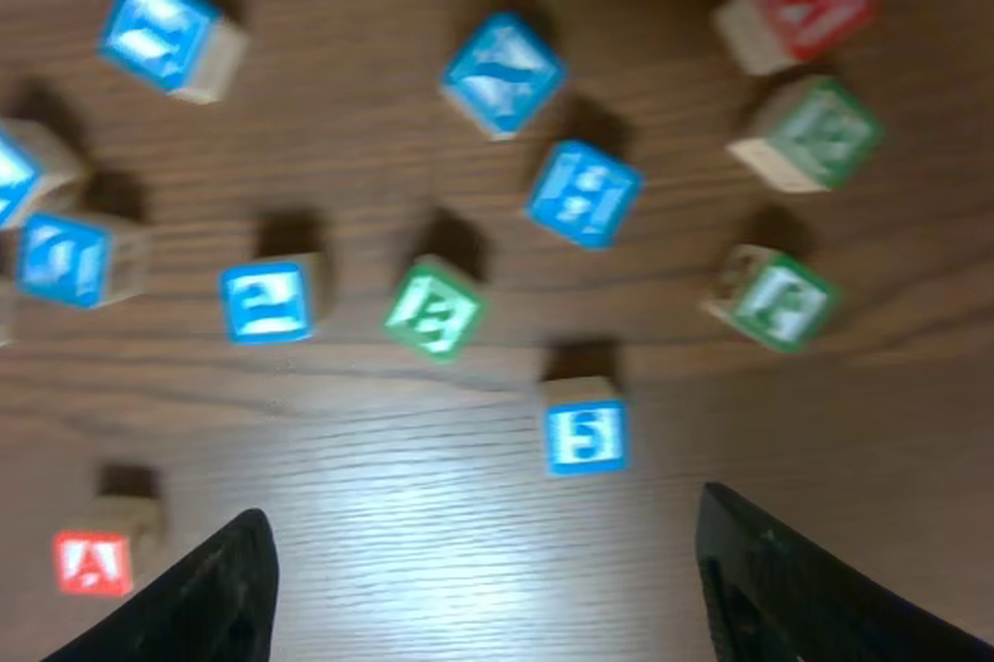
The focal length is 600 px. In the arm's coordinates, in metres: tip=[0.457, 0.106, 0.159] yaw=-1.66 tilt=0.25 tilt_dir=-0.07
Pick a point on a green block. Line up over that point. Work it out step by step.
Green block: pixel (439, 306)
Spot straight below the gripper: (471, 339)
Gap right in the picture ≈ -0.013 m
Gap up in the picture ≈ 0.019 m
Picture right, in the arm's axes = (cos(yaw), sin(yaw)) = (cos(-1.66), sin(-1.66)) = (-0.089, -0.996)
Picture up, in the arm's axes = (-sin(yaw), cos(yaw)) = (0.996, -0.089)
Move = gap right * picture right + gap up * picture up = -0.013 * (-0.089, -0.996) + 0.019 * (0.996, -0.089) = (0.020, 0.011) m
Goal = tip + move = (0.457, 0.106) + (0.020, 0.011) = (0.477, 0.117) m
Length of the move = sqrt(0.020^2 + 0.011^2) = 0.023 m
Already lined up (within 0.02 m)? 0.023 >= 0.02, so no
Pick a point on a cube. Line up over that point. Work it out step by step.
Cube: pixel (814, 135)
Spot straight below the gripper: (471, 339)
Gap right in the picture ≈ 0.120 m
Gap up in the picture ≈ 0.082 m
Picture right, in the arm's axes = (cos(yaw), sin(yaw)) = (cos(-1.66), sin(-1.66)) = (-0.089, -0.996)
Picture up, in the arm's axes = (-sin(yaw), cos(yaw)) = (0.996, -0.089)
Move = gap right * picture right + gap up * picture up = 0.120 * (-0.089, -0.996) + 0.082 * (0.996, -0.089) = (0.071, -0.127) m
Goal = tip + move = (0.457, 0.106) + (0.071, -0.127) = (0.528, -0.021) m
Length of the move = sqrt(0.071^2 + (-0.127)^2) = 0.145 m
Already lined up (within 0.02 m)? 0.145 >= 0.02, so no
